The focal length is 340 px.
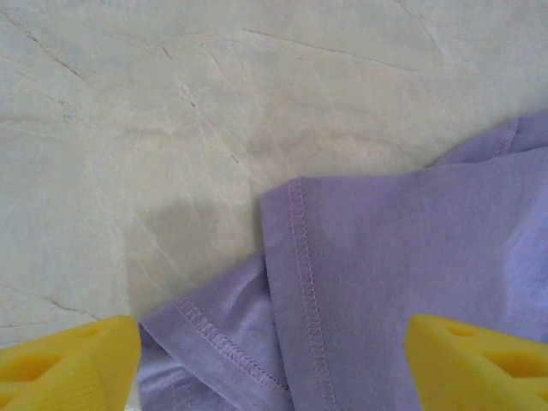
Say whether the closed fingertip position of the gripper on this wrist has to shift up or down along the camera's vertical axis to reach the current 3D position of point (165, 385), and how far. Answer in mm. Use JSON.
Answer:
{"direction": "down", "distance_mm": 44}

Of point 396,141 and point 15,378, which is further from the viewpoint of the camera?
point 396,141

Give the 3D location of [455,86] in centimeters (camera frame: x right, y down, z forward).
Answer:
(11.0, -7.1, 19.7)

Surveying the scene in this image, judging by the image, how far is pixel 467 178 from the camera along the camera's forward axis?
0.611 ft

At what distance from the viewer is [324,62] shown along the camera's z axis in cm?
17.7

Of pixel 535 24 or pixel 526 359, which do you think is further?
pixel 535 24

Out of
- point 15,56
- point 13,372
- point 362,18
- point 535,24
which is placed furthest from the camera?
point 535,24

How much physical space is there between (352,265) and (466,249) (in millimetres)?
71

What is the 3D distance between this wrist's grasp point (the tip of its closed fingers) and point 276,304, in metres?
0.068

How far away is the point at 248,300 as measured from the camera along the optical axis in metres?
0.158

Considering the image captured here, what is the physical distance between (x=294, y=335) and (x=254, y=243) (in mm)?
47

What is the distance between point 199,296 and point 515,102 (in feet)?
0.724

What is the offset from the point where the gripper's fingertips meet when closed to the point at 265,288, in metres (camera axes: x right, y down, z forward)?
(-0.003, 0.004, 0.069)

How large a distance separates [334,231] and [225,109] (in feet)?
0.260

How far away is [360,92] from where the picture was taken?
0.595ft

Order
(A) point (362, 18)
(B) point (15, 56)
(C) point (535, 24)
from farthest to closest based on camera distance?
1. (C) point (535, 24)
2. (A) point (362, 18)
3. (B) point (15, 56)

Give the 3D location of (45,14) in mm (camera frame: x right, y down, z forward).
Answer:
(-97, -84, 145)

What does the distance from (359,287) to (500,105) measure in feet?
0.482

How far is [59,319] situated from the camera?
0.142 m

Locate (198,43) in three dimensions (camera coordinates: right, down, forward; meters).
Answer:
(-0.034, -0.079, 0.161)

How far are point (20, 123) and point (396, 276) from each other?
187mm

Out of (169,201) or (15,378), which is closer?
(15,378)

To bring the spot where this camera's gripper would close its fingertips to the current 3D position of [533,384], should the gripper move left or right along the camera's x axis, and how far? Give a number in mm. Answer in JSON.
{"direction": "right", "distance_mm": 45}

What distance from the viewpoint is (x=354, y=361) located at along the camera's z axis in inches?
6.32

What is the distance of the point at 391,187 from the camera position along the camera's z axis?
176 mm

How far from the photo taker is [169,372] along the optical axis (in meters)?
0.148

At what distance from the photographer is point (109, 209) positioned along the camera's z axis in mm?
148
